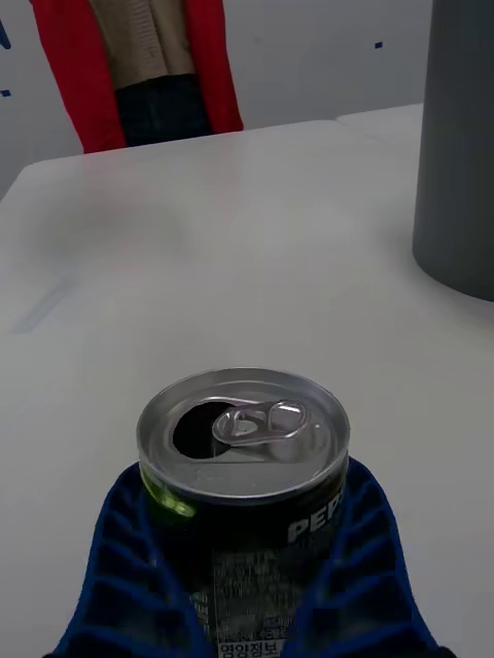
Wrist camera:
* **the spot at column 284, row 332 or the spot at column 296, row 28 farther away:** the spot at column 296, row 28
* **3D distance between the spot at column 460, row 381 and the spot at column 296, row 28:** 144 centimeters
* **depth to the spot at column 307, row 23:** 127 centimeters
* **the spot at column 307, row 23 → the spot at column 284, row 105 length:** 24 centimeters
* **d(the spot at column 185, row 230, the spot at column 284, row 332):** 21 centimeters
